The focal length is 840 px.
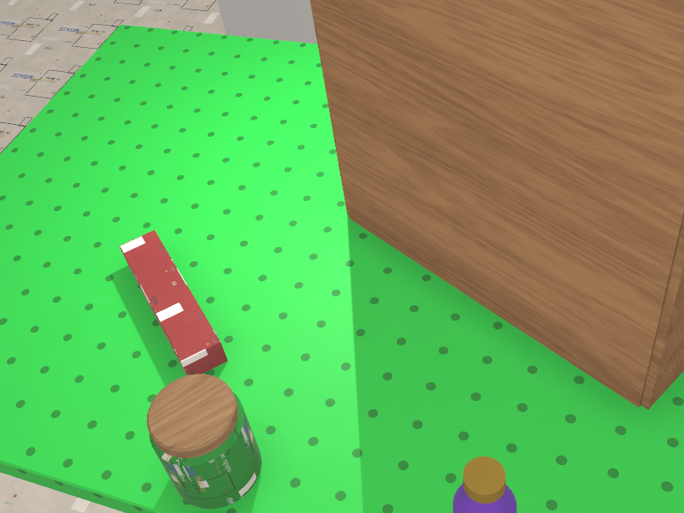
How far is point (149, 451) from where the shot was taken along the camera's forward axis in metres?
0.819

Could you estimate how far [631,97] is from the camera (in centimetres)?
57.4

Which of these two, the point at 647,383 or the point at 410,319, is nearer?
the point at 647,383

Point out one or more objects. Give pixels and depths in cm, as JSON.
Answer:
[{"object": "box", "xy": [173, 304], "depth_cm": 90.0}, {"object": "jar", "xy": [204, 440], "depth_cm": 69.7}]

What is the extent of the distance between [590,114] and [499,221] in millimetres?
181

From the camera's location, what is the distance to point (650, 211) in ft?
2.047

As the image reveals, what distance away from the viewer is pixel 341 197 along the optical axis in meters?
1.031

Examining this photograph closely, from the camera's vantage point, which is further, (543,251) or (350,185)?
(350,185)

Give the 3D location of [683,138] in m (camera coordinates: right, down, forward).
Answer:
(0.227, -0.079, 0.561)

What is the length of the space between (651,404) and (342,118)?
41.4cm

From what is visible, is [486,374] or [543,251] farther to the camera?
[486,374]

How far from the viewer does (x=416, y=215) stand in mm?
881

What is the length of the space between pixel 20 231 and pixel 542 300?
658mm

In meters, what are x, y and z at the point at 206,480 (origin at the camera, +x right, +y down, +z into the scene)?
(-0.116, 0.192, 0.724)

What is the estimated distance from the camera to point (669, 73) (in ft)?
1.771

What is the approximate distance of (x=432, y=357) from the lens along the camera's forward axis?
85.1 centimetres

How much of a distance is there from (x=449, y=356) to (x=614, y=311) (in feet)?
0.606

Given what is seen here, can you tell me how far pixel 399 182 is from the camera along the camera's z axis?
34.20 inches
